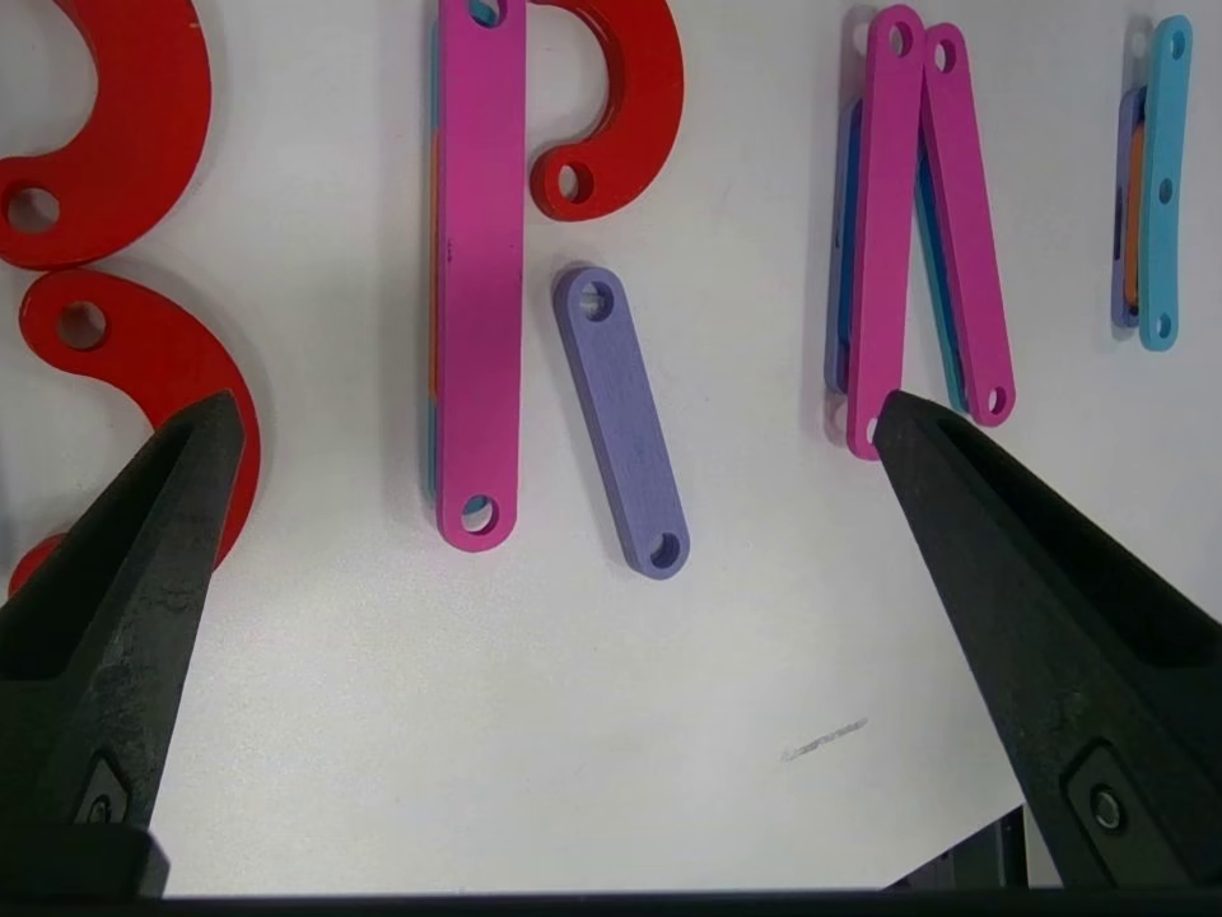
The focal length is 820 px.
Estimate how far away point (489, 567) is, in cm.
21.0
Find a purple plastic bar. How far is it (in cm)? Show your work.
Pixel: (596, 322)
Opposite edges: (580, 268), (665, 578)
Size in pixels = √((665 − 580)² + (578 − 268)²) = 321 px
True size ≈ 8.6 cm
Depth = focal length × true size ÷ size in pixels = 820 × 8.6 ÷ 321 = 22.0 cm
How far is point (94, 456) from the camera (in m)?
0.166
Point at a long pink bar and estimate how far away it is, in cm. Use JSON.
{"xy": [947, 84], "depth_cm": 24.4}
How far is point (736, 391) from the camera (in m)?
0.238
